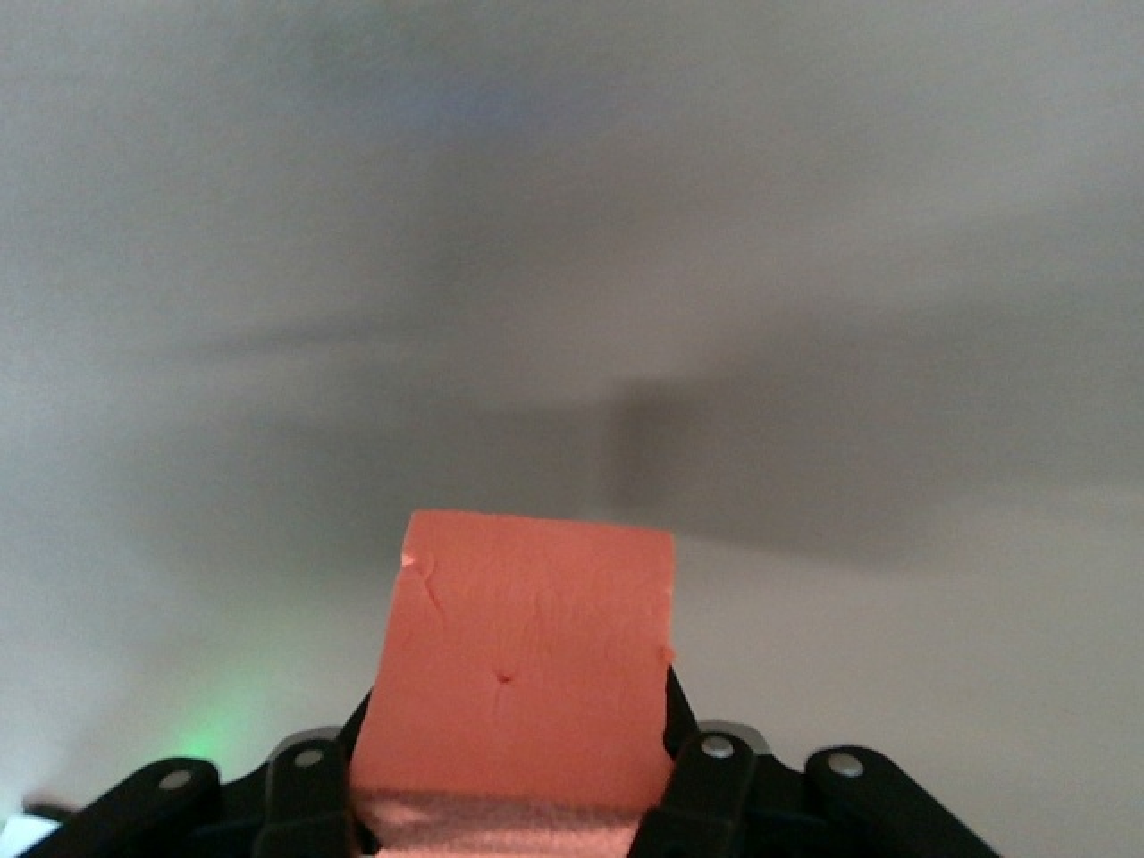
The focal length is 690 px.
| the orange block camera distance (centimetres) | 13.7 |
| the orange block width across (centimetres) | 5.6 |
